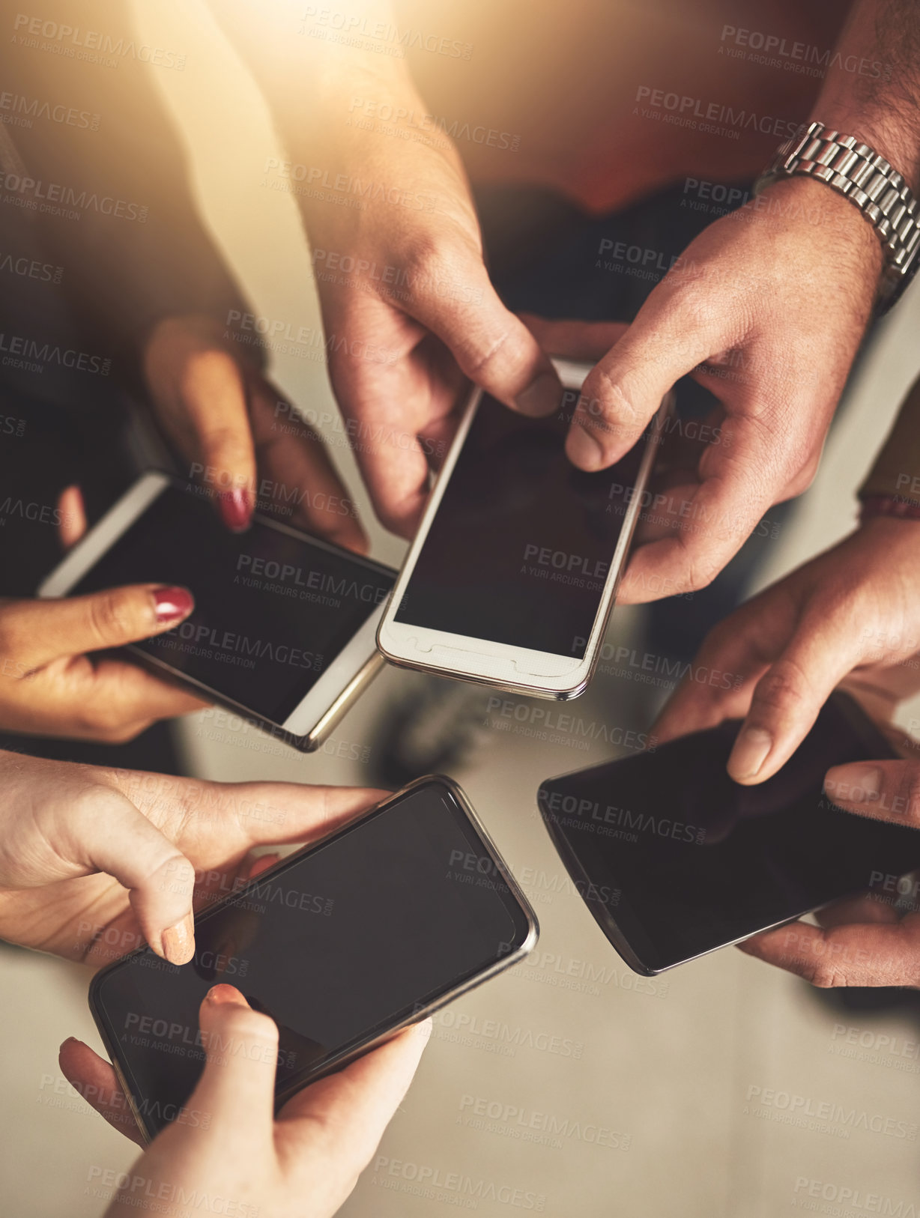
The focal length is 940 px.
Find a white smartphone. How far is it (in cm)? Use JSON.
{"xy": [243, 607], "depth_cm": 38.0}
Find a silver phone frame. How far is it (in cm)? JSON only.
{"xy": [398, 1025], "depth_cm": 30.5}
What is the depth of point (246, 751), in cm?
36.1
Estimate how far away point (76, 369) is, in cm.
45.7
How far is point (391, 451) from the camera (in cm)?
38.9
